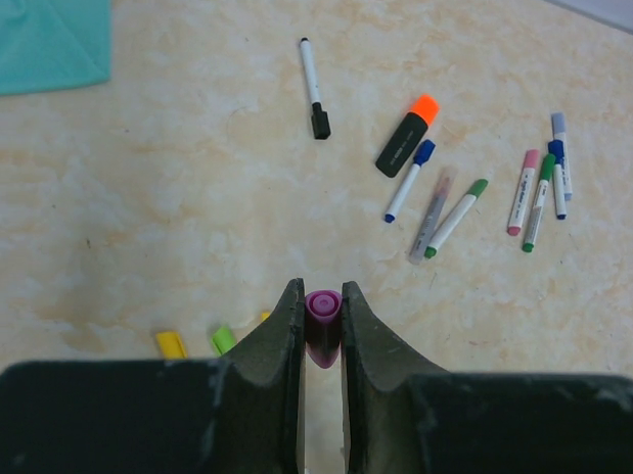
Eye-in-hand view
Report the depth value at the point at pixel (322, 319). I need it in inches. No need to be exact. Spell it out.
five inches
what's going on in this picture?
a dark two-fingered gripper is holding something pinkish-purple above a beige surface with markers scattered on it and a teal cloth in the corner.
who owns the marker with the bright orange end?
can't tell from the photo
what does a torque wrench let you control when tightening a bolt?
how much torque you apply
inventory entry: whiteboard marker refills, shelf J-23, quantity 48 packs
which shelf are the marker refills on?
shelf J-23
